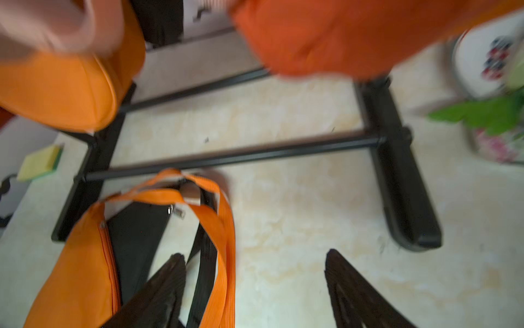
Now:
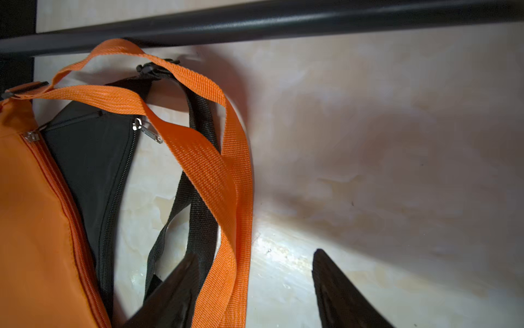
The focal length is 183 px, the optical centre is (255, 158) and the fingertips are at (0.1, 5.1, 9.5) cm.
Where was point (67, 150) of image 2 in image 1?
[121, 232]
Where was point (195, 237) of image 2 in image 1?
[203, 271]
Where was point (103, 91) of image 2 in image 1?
[157, 193]
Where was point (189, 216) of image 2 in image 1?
[199, 258]
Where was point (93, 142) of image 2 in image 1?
[140, 225]
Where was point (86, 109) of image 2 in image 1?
[140, 205]
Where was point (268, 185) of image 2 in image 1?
[242, 231]
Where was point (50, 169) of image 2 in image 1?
[108, 246]
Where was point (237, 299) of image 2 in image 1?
[229, 304]
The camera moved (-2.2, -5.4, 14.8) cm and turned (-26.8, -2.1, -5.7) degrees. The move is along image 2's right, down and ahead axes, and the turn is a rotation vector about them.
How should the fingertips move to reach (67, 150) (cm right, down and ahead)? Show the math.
Same point in image 1: (121, 232)
Lens distortion: small
Corrected for the turn = (121, 232) rotated by (26.8, 2.1, 5.7) degrees = (136, 130)
Parallax in x = 136 - 67 = 69 px
Pixels from centre = 136 - 255 = -119 px
Depth = (focal length * move right - pixels from centre * move ahead) / parallax = (183 * (-2.2) - (-119) * 14.8) / 69 = (-402.6 - (-1761.2)) / 69 = 1358.6 / 69 = 19.7 cm
Right of the camera ~ -20.2 cm
Down from the camera ~ -0.7 cm
From the fingertips = (right, down, depth) - fingertips = (-20.2, -0.7, 19.7) - (0.1, 5.1, 9.5) = (-20.3, -5.8, 10.2) cm
Between the fingers? no
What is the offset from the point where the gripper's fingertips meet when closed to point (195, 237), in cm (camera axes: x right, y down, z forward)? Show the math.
Same point in image 1: (203, 271)
Lens distortion: small, but non-square pixels can throw off triangulation
Estimated depth ~ 15.2 cm
Right of the camera ~ -4.9 cm
Down from the camera ~ 6.2 cm
From the fingertips = (right, down, depth) - fingertips = (-4.9, 6.2, 15.2) - (0.1, 5.1, 9.5) = (-5.0, 1.1, 5.7) cm
Between the fingers? no
